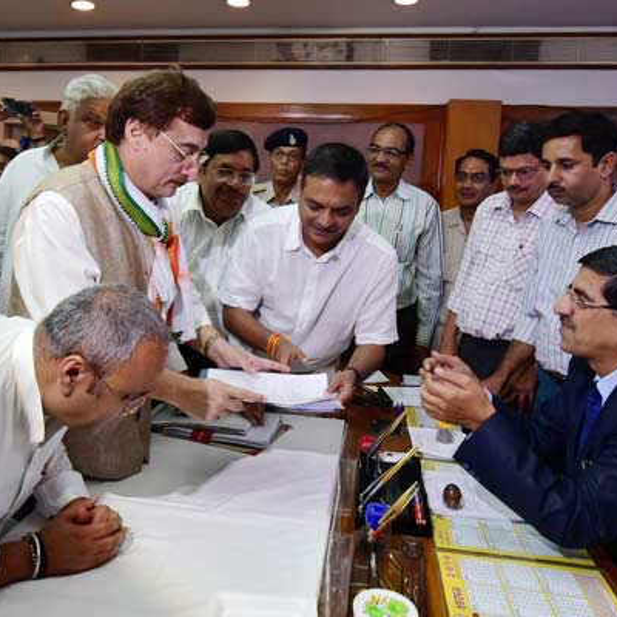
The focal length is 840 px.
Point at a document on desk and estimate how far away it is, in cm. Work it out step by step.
Location: (502, 540)
Edges: (434, 526), (593, 560)
Size in the image = √((593 - 434)² + (560 - 526)²) = 163 px
Actual size ≈ 31.1 cm
Distance from the camera = focal length · actual size / size in the image = 840 · 31.1 / 163 = 160.3 cm
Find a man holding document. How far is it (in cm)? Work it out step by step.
Location: (316, 276)
Edges: (326, 144), (329, 391)
Size in the image = √((329 - 326)² + (391 - 144)²) = 247 px
Actual size ≈ 76.8 cm
Distance from the camera = focal length · actual size / size in the image = 840 · 76.8 / 247 = 261.2 cm
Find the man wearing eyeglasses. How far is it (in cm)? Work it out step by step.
Location: (130, 252)
Edges: (124, 85), (136, 471)
Size in the image = √((136 - 124)² + (471 - 85)²) = 386 px
Actual size ≈ 83.5 cm
Distance from the camera = focal length · actual size / size in the image = 840 · 83.5 / 386 = 181.7 cm
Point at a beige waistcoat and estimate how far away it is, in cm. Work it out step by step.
Location: (114, 266)
Edges: (87, 161), (114, 478)
Size in the image = √((114 - 87)² + (478 - 161)²) = 318 px
Actual size ≈ 68.1 cm
Distance from the camera = focal length · actual size / size in the image = 840 · 68.1 / 318 = 179.9 cm
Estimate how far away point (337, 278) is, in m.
2.598
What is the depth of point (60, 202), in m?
1.747
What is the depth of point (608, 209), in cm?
254.7
